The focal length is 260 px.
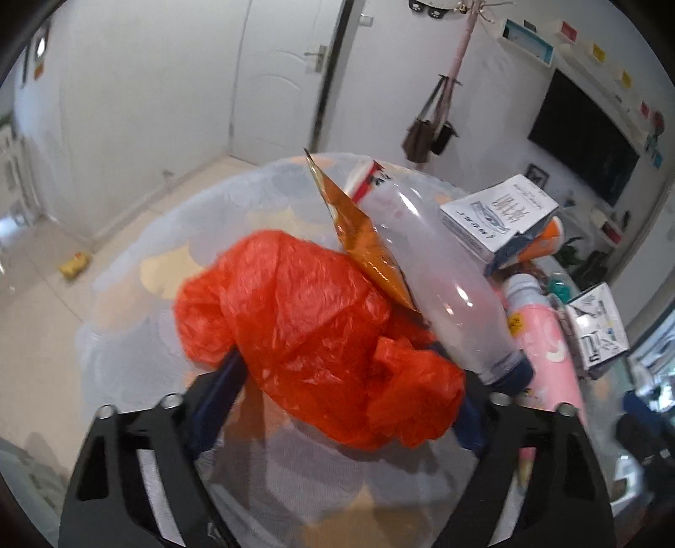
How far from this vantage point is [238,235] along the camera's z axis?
18.3 centimetres

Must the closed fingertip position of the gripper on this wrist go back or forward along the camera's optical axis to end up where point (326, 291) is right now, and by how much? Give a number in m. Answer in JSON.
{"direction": "back", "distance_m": 0.030}

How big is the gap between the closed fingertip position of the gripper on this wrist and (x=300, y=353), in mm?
42

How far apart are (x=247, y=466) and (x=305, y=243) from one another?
0.353 ft

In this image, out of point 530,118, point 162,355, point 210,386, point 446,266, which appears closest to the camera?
point 210,386

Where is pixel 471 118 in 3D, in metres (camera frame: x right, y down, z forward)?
(0.873, -1.050, 1.288)

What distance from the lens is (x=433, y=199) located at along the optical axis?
12.47 inches

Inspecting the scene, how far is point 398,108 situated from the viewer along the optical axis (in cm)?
138.6

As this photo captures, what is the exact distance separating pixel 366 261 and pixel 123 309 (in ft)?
0.490

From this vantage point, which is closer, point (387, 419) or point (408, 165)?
point (387, 419)

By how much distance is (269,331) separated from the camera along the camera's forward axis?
0.093 m

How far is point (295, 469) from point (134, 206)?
5.790ft

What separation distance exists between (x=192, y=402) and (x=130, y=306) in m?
0.103

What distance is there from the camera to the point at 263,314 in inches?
3.73

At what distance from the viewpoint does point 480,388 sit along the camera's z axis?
0.251 ft

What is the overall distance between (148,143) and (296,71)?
41.18 inches

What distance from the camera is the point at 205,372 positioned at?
0.116m

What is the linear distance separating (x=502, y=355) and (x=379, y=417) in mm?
89

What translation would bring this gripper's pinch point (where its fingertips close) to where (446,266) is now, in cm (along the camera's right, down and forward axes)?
(6.3, -4.2, 1.0)

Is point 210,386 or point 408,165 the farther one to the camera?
point 408,165

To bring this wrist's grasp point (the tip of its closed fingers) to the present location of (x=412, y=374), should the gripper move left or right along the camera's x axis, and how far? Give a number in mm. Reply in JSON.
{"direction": "right", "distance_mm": 24}

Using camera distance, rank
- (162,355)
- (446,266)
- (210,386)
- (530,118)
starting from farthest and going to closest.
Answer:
1. (530,118)
2. (446,266)
3. (162,355)
4. (210,386)

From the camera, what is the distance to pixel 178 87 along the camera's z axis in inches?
41.17

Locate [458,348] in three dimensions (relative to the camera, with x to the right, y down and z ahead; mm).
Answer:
(65, 37, 127)

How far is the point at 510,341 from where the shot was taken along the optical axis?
125 millimetres

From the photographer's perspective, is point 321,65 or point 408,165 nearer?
point 321,65

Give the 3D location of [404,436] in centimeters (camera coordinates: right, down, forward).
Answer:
(2.5, 5.9, 8.2)
